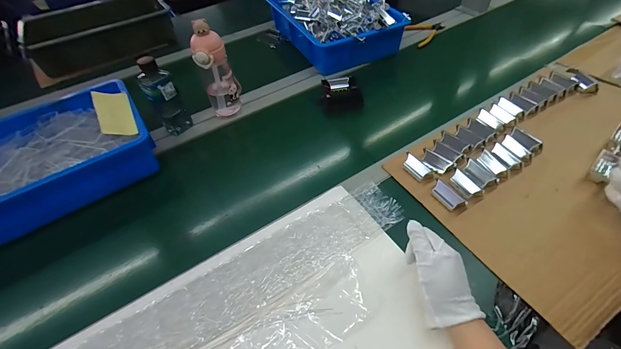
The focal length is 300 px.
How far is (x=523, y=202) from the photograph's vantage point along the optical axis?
0.498 m

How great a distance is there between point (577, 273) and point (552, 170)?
0.195m

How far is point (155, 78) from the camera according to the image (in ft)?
2.066

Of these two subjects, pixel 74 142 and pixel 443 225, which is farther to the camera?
pixel 74 142

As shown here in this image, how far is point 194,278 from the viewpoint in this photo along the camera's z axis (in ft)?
1.492

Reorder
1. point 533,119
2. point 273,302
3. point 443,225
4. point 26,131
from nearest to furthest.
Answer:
point 273,302 < point 443,225 < point 533,119 < point 26,131

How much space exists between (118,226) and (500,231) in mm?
756

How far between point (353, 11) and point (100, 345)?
0.920m

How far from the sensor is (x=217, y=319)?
1.366 feet

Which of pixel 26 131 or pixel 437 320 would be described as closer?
pixel 437 320

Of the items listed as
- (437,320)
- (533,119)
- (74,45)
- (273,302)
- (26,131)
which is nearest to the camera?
(437,320)

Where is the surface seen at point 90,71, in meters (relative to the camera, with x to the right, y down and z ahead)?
(-0.741, -0.347, 0.998)

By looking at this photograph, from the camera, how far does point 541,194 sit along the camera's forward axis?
50.4 cm

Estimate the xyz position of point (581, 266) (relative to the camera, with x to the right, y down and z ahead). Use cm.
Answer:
(39.0, 13.2, 42.6)

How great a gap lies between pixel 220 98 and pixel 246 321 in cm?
51.3

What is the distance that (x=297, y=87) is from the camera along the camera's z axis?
765 millimetres

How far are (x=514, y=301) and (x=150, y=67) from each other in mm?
764

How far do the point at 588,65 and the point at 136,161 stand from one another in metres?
1.112

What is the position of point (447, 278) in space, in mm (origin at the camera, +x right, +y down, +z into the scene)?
(164, 125, 354)

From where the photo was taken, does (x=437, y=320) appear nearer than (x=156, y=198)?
Yes

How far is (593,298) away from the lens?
39.6 centimetres

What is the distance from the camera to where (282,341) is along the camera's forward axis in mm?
399

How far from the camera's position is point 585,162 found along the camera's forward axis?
536mm
